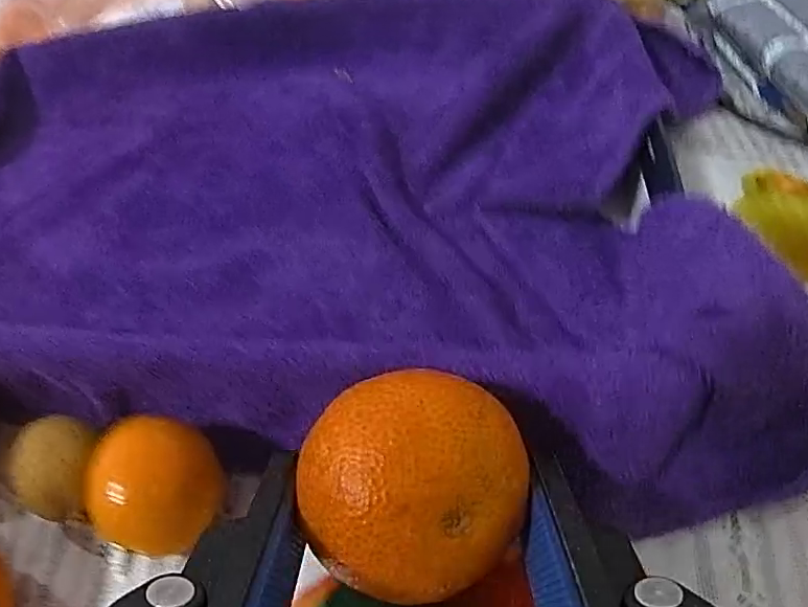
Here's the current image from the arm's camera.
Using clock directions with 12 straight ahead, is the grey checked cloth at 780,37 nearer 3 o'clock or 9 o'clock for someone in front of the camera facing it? 9 o'clock
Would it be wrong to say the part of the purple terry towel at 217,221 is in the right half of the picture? yes
